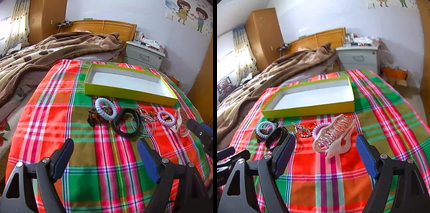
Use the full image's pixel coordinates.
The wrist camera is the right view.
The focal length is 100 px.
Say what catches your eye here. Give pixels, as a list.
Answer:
- gold chain (301, 132)

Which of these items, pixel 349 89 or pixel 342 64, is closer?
pixel 349 89

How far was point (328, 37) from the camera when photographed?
3.858ft

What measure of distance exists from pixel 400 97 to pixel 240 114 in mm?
747

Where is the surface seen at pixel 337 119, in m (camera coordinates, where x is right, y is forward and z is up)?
(0.023, 0.170, -0.023)

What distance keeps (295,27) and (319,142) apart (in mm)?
2102

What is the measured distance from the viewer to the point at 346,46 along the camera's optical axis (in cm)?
84.3

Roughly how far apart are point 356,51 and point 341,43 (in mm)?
480

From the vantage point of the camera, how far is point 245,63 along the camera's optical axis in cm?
179.1

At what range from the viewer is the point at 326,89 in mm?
349

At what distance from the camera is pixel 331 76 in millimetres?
437

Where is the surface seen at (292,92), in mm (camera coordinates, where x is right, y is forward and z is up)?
(-126, 387, 57)

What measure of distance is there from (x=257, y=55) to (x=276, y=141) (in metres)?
2.45

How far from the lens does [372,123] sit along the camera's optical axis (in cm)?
19.5

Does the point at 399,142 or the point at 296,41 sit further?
the point at 296,41

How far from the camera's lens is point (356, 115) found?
0.735ft

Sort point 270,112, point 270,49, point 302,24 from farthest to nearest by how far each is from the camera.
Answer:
point 270,49 > point 302,24 > point 270,112

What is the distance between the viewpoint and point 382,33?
0.82 metres
